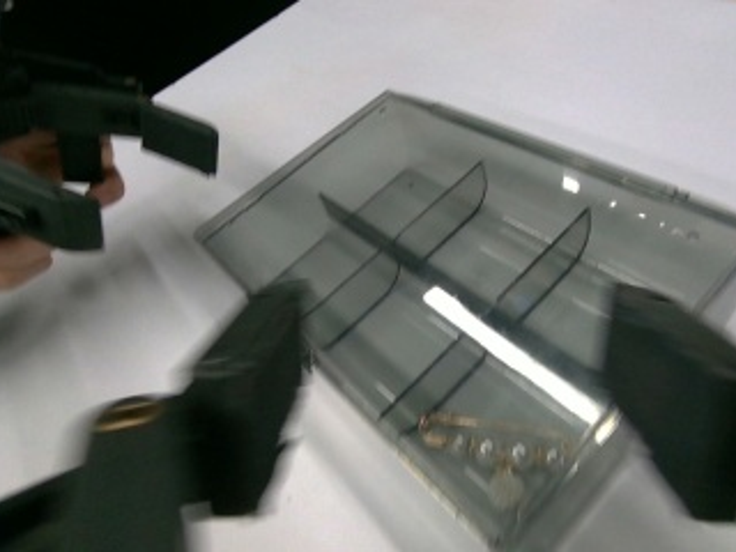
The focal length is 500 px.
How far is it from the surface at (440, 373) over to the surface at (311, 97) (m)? It's about 0.263 metres.
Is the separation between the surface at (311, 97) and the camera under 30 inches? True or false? true
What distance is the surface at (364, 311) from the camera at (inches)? Close to 9.3 inches.
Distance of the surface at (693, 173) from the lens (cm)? Estimated at 21.9 centimetres.
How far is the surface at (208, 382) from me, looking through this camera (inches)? It's 2.5 inches away.
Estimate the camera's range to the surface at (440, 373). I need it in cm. Close to 20.2 centimetres.
